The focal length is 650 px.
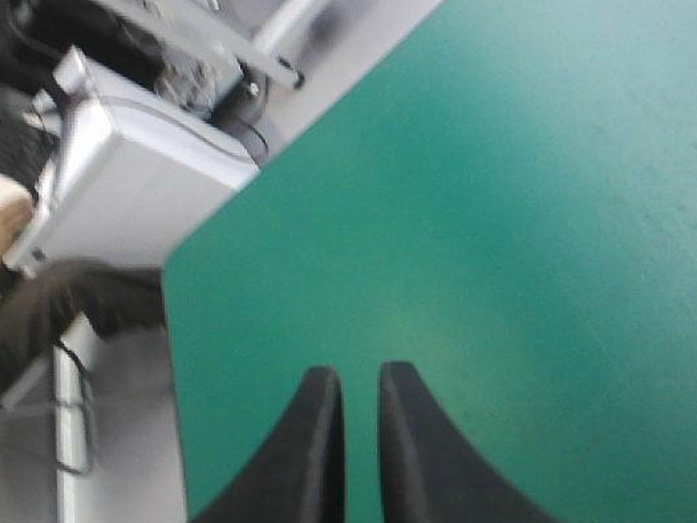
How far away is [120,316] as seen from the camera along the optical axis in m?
1.527

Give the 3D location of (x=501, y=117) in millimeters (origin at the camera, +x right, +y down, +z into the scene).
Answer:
(111, -105, 477)

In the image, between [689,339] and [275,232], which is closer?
[689,339]

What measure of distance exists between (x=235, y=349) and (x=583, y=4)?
0.389 meters

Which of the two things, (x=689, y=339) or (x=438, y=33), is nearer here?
(x=689, y=339)

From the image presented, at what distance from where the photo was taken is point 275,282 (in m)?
0.576

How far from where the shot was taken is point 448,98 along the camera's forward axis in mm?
516

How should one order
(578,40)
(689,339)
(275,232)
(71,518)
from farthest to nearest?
(71,518)
(275,232)
(578,40)
(689,339)

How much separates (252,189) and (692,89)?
39.5cm

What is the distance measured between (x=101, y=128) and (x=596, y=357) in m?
1.371

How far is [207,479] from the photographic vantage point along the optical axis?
547 mm

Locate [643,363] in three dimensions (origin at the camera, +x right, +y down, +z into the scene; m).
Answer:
(0.159, 0.055, 0.359)

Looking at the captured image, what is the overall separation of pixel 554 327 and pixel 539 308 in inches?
0.61

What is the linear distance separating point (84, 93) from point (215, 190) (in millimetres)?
395

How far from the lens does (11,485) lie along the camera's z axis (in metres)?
2.087

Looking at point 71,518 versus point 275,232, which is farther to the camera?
point 71,518

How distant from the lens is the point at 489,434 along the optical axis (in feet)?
1.321

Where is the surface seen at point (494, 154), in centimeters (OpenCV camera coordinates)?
(10.5, -7.7, 46.9)

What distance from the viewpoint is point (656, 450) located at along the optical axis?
0.342 m

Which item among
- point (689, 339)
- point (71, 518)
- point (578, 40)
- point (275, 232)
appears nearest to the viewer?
point (689, 339)

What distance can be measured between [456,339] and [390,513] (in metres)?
0.347

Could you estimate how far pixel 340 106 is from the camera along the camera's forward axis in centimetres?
60.2

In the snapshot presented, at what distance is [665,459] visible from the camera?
1.108 feet
